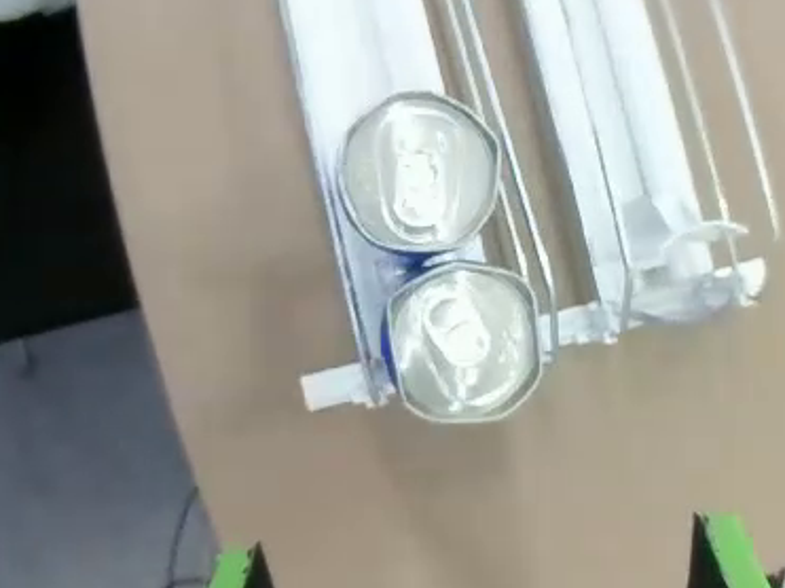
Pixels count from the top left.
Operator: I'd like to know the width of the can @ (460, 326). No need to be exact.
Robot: 2 inches.
